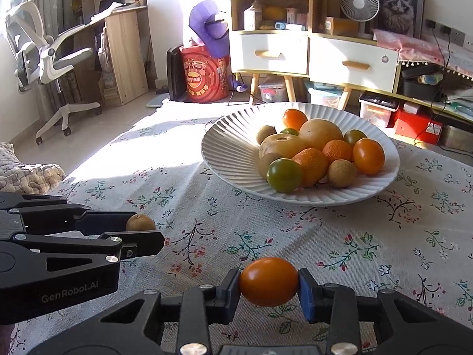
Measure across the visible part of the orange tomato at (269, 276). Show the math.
Actual size ≈ 2.5 cm
Opposite edges: (269, 257), (269, 307)
Size in pixels = 307 - 257 = 50 px
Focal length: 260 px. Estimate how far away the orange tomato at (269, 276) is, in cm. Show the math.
Depth = focal length * actual size / size in pixels = 260 * 2.5 / 50 = 13.0 cm
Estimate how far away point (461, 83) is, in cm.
77.9
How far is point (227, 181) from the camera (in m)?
0.201
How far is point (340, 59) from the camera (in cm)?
89.8
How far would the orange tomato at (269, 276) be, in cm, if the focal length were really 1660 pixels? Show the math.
Depth = focal length * actual size / size in pixels = 1660 * 2.5 / 50 = 83.0 cm
